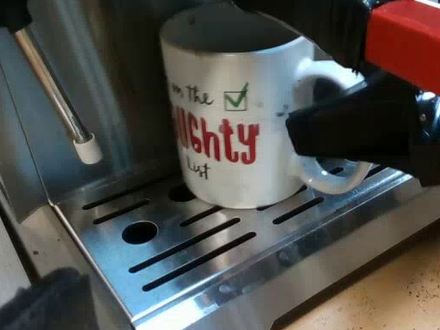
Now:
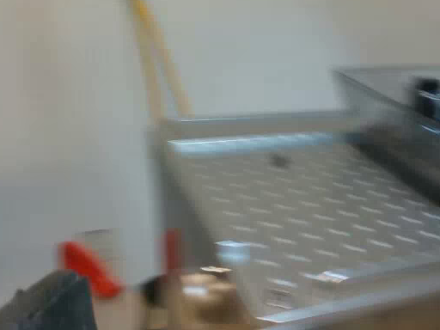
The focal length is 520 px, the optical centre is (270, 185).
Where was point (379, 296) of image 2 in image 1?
out of view
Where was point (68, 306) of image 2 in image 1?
on the gripper
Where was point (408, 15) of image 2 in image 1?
out of view
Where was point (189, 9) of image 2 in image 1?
out of view
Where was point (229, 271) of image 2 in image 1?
out of view
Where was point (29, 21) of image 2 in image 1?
out of view
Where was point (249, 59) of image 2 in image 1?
out of view
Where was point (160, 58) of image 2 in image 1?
out of view
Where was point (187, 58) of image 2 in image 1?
out of view
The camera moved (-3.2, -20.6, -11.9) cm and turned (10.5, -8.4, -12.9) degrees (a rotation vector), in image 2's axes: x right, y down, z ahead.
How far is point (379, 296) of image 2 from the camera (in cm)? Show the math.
Match in image 1: out of view, so can't triangulate
Depth ≈ 25.5 cm
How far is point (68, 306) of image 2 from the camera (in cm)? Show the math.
Match in image 1: it moves with the camera, so can't triangulate
Depth ≈ 10.7 cm
